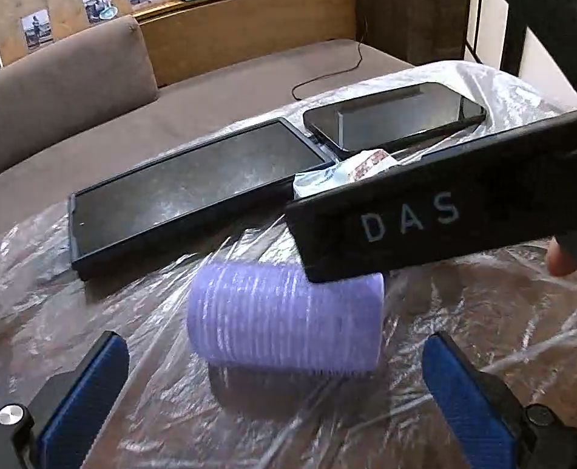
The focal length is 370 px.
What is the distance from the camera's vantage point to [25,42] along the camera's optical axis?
1.048 meters

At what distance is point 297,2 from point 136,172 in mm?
1522

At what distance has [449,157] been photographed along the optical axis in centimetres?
7.2

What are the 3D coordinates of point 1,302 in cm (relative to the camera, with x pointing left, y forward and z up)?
(17.5, 17.8, -4.1)

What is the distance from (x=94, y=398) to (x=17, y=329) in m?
0.126

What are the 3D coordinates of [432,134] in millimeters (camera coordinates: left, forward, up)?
(-105, 252, 72)

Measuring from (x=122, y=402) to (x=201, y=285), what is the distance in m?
0.064

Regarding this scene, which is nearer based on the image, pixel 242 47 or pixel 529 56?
pixel 529 56

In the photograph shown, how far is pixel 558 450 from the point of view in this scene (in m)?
0.053

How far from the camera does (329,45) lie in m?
1.523

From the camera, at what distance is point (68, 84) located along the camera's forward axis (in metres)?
1.031

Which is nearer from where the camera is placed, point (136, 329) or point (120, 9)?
point (136, 329)

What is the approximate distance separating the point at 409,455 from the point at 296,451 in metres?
0.041

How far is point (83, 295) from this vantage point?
0.589ft

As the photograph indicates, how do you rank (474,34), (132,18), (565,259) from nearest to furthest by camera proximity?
1. (565,259)
2. (132,18)
3. (474,34)

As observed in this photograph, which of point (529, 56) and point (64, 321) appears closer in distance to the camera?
point (64, 321)

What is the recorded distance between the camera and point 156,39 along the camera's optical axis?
4.023ft

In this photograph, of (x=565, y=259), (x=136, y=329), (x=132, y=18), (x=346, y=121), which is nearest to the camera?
(x=565, y=259)

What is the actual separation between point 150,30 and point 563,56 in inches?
57.81

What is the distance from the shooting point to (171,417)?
13.2cm

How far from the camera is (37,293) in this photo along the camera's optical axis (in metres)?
0.182

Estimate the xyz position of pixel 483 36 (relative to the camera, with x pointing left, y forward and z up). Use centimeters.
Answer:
(-78.1, 119.1, 78.3)

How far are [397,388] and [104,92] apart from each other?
4.293 ft
